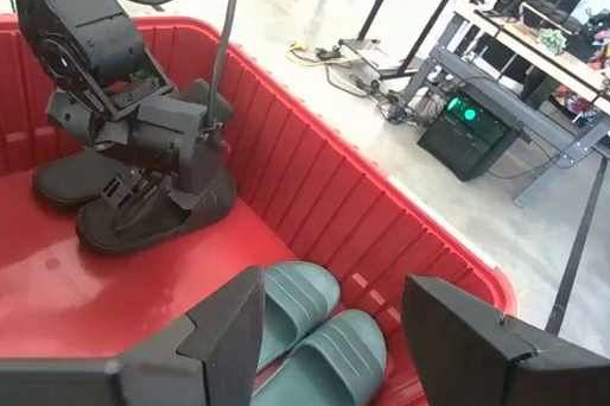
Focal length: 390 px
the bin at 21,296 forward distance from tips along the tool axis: 26 centimetres.
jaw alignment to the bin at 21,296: Left 31 centimetres and down 17 centimetres.
